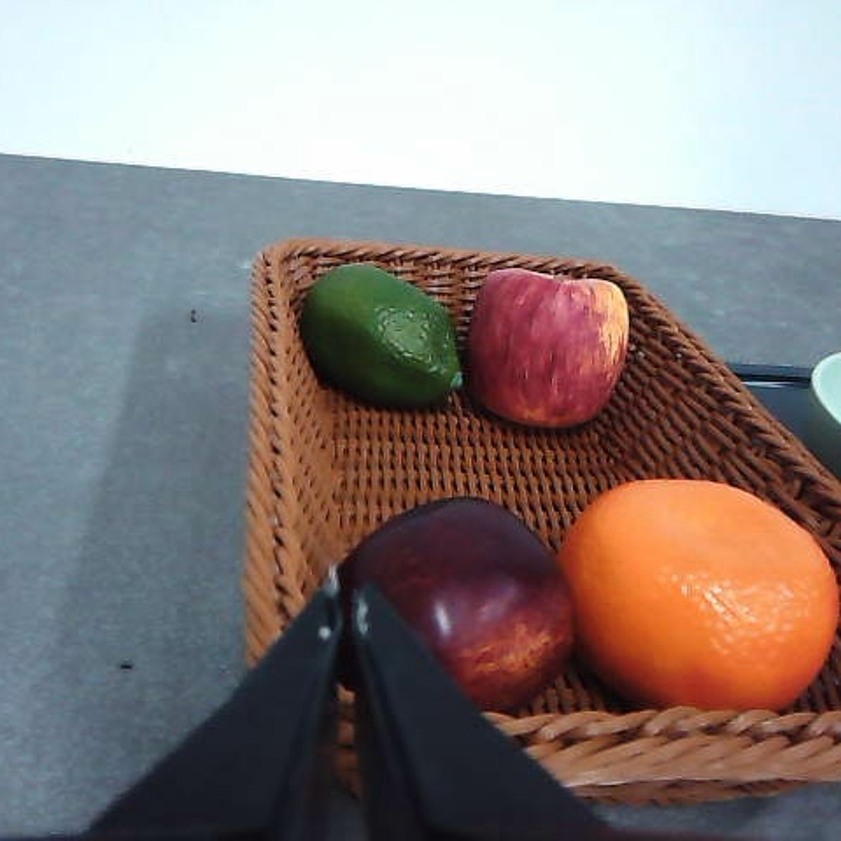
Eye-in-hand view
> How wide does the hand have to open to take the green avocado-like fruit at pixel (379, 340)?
2.2 in
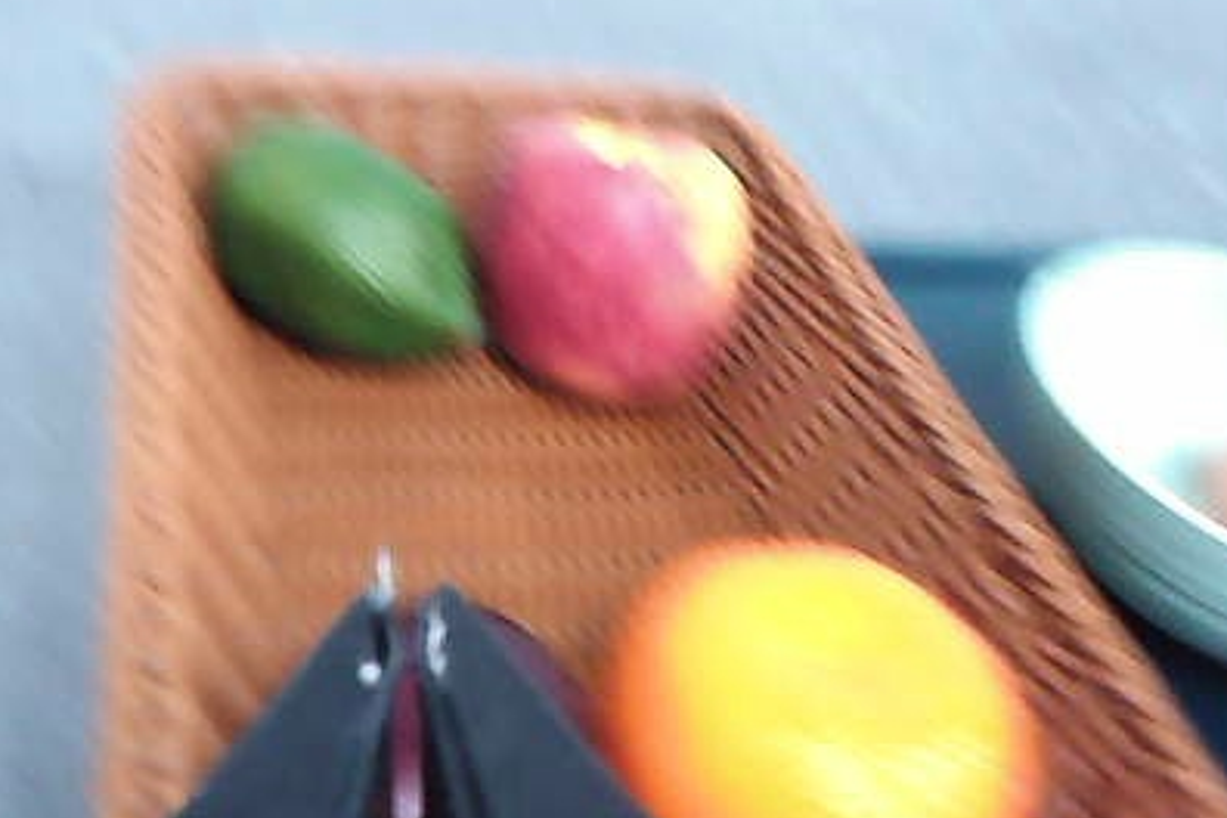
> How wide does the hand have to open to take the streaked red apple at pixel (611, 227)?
2.9 in
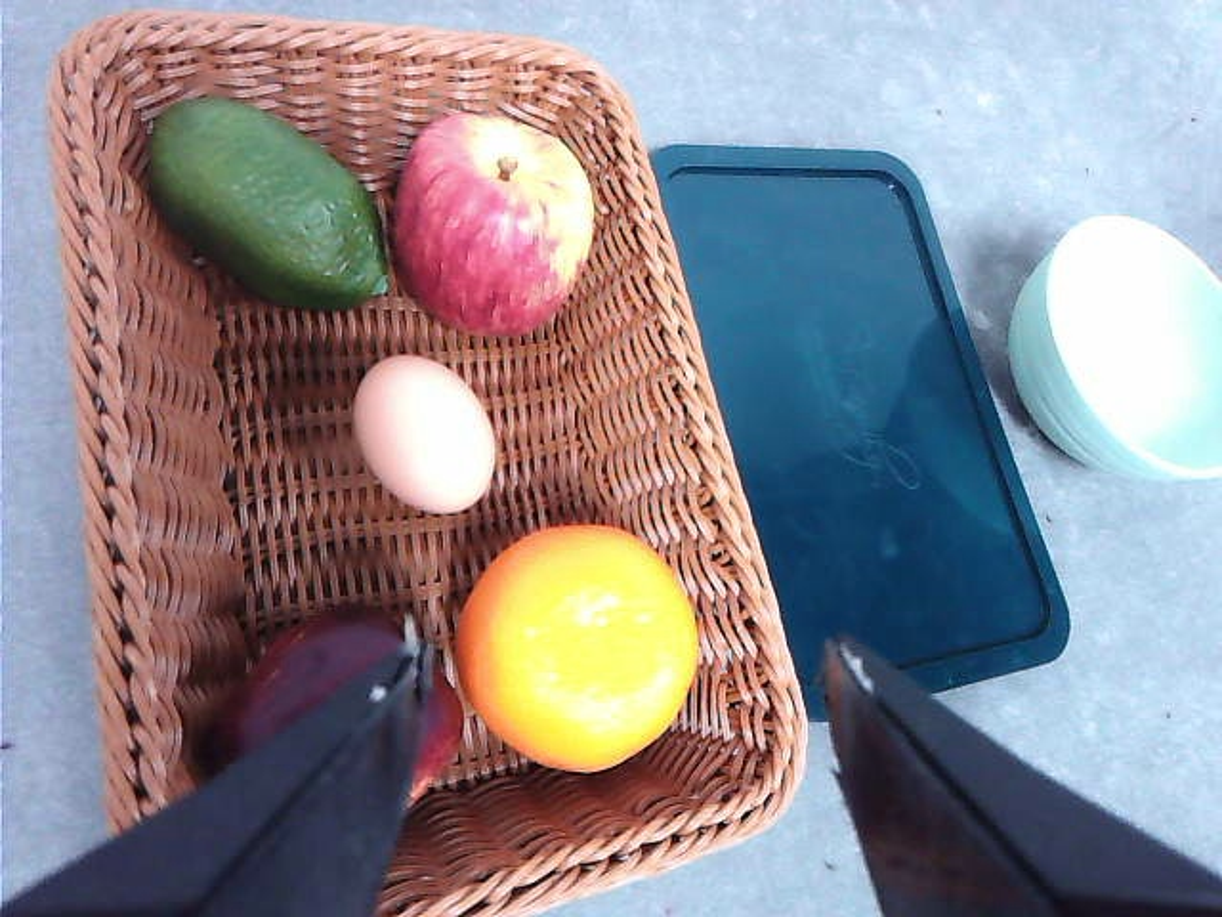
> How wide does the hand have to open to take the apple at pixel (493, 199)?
2.6 in
